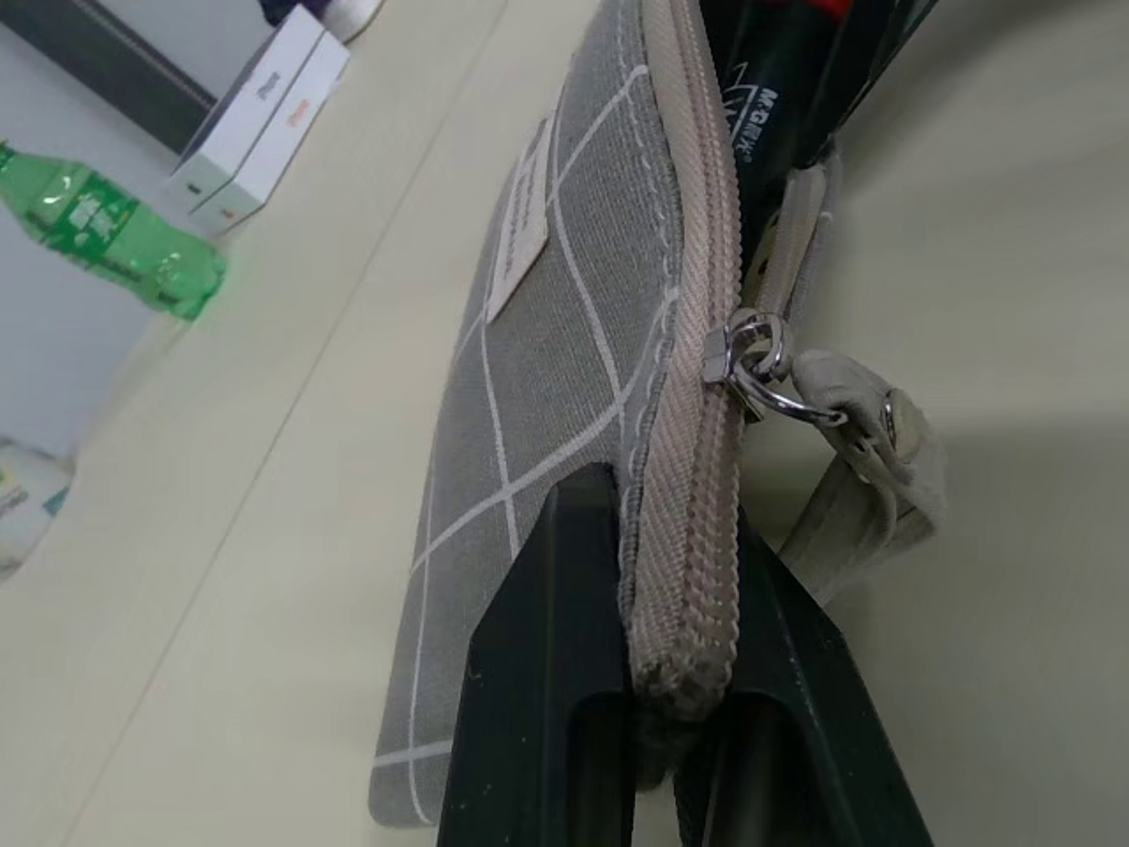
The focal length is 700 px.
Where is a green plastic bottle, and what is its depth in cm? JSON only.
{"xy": [64, 203], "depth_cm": 43.3}
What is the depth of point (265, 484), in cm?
28.6
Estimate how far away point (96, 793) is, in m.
0.247
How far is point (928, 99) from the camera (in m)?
0.148
